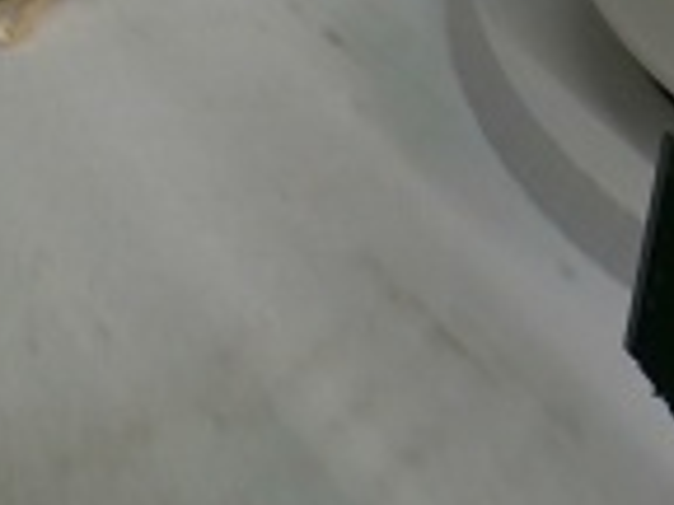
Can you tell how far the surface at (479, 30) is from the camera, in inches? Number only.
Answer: 8.2
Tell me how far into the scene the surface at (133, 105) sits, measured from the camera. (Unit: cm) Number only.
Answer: 19.7
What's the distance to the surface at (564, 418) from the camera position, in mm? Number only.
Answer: 171
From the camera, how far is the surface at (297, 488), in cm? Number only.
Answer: 15.6
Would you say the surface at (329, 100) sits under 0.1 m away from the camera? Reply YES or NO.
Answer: NO
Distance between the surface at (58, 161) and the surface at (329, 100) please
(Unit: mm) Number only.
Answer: 56
